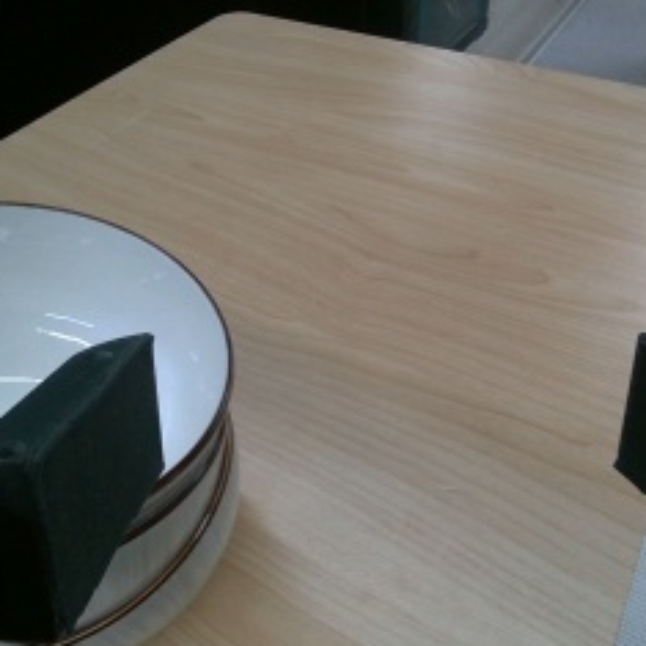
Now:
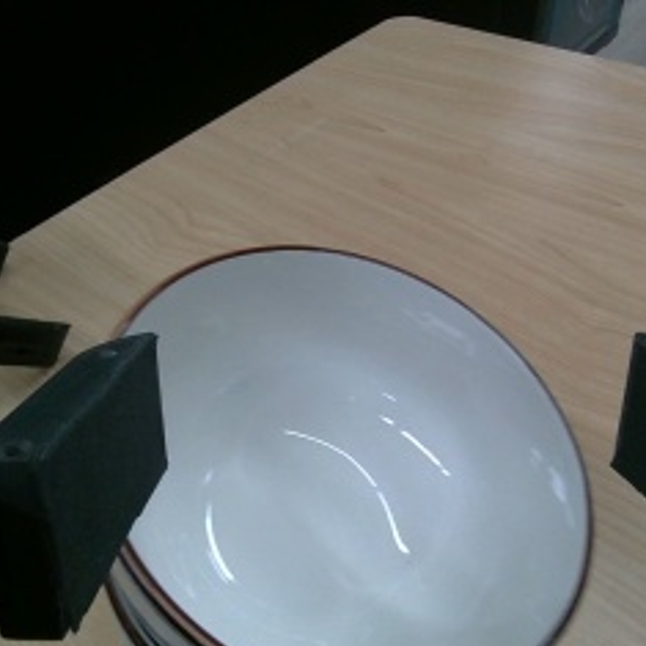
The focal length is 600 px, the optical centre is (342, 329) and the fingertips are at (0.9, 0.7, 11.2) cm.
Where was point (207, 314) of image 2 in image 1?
out of view
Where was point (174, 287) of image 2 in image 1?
out of view
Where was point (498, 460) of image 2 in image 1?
[174, 369]
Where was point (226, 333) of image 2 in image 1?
out of view
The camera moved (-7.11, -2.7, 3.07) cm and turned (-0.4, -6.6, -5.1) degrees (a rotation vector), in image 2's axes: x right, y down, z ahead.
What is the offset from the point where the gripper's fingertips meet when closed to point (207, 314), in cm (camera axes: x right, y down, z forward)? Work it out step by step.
In image 1: out of view, so can't triangulate
Estimated depth ≈ 15.4 cm
Right of the camera = (x - centre x) × depth / focal length = (207 - 342) × 15.4 / 600 = -3.5 cm
Down from the camera = (y - centre y) × depth / focal length = (314 - 329) × 15.4 / 600 = -0.4 cm
From the fingertips = (right, down, depth) - fingertips = (-3.5, -0.4, 15.4) - (0.9, 0.7, 11.2) = (-4.4, -1.1, 4.2) cm
Between the fingers? no
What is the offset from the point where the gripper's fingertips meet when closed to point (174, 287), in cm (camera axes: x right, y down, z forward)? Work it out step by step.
In image 1: out of view, so can't triangulate
Estimated depth ≈ 14.4 cm
Right of the camera = (x - centre x) × depth / focal length = (174 - 342) × 14.4 / 600 = -4.0 cm
Down from the camera = (y - centre y) × depth / focal length = (287 - 329) × 14.4 / 600 = -1.0 cm
From the fingertips = (right, down, depth) - fingertips = (-4.0, -1.0, 14.4) - (0.9, 0.7, 11.2) = (-4.9, -1.7, 3.2) cm
Between the fingers? no
